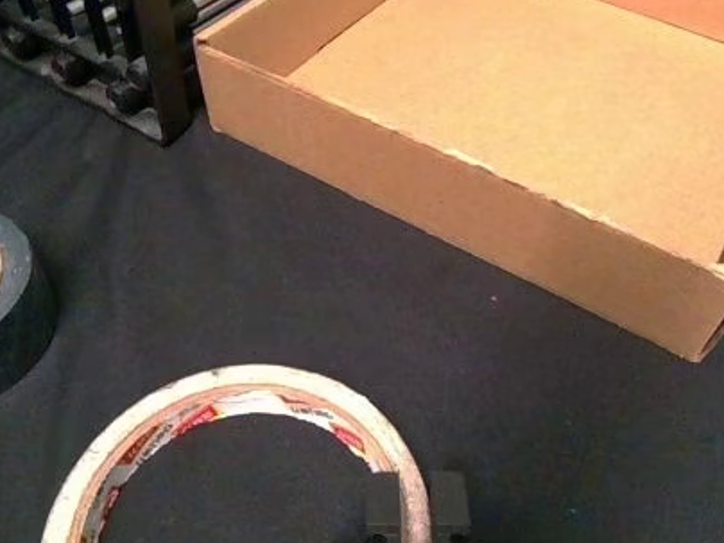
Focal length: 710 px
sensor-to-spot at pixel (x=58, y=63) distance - 28.9 cm.
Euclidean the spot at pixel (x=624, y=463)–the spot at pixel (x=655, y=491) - 1.1 cm.
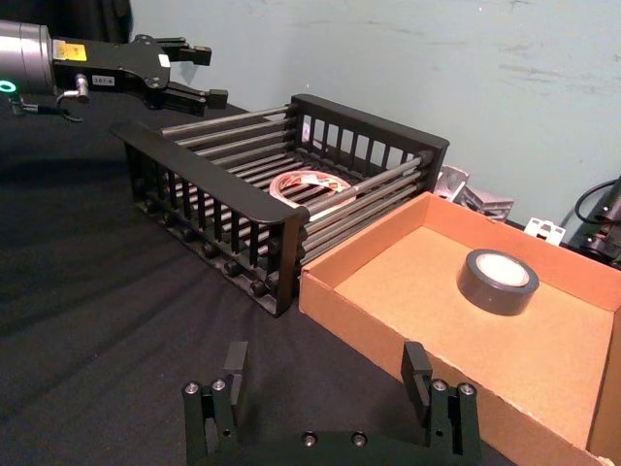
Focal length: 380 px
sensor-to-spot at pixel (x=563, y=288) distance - 34.6 cm.
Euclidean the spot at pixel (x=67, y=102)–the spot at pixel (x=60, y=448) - 65.8 cm.
